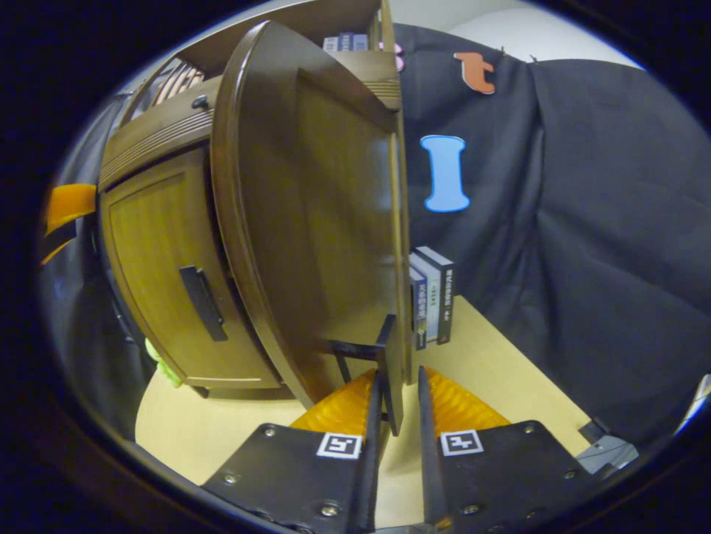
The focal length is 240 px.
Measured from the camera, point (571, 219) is 55 cm away.
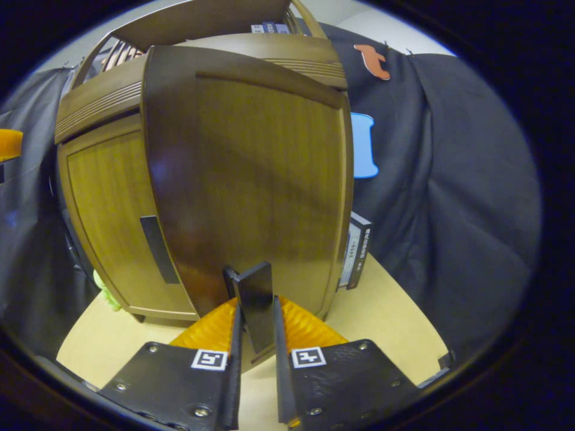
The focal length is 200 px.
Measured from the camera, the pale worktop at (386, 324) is 39 cm away.
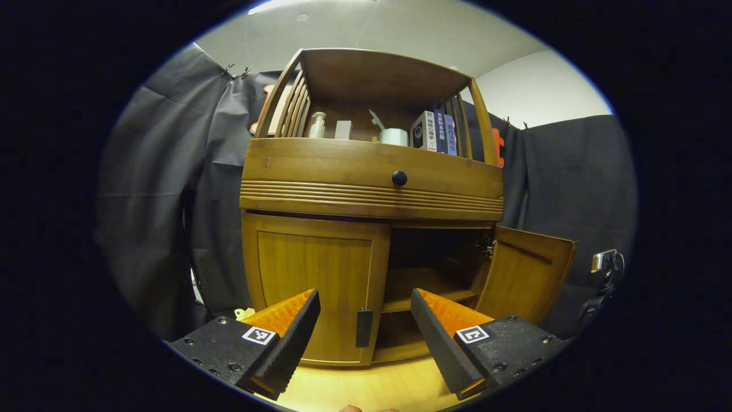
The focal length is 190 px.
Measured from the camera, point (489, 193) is 31 cm away.
